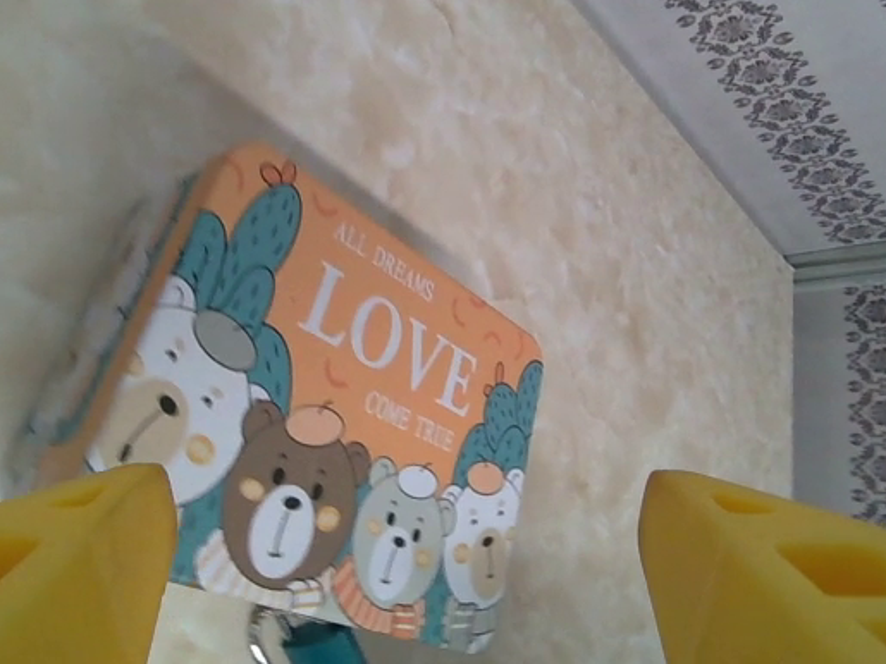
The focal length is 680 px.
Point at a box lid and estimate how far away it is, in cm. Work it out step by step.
Pixel: (329, 389)
Opposite edges: (253, 598), (416, 251)
Span in the image = √((416 - 253)² + (598 - 251)²) = 383 px
True span ≈ 12.9 cm
Depth = focal length × true span / span in the image = 680 × 12.9 / 383 = 22.9 cm
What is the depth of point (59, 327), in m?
0.236
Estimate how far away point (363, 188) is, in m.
0.345
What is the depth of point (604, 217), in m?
0.509
